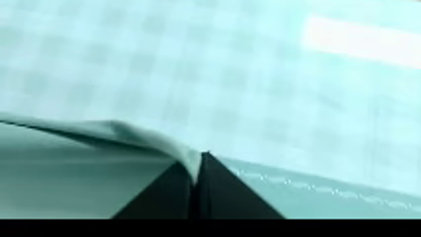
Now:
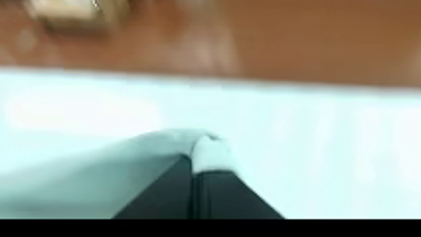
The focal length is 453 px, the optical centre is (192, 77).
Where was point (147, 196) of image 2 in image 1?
on the gripper
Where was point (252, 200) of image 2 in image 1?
on the gripper
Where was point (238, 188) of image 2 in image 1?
on the gripper
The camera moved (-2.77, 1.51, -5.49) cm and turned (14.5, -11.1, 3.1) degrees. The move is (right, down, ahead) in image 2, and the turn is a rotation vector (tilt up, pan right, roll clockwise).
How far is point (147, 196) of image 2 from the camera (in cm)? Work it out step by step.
Match in image 1: it moves with the camera, so can't triangulate
Estimated depth: about 14.5 cm
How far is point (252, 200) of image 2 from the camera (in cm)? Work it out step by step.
Match in image 1: it moves with the camera, so can't triangulate
Estimated depth: about 14.4 cm
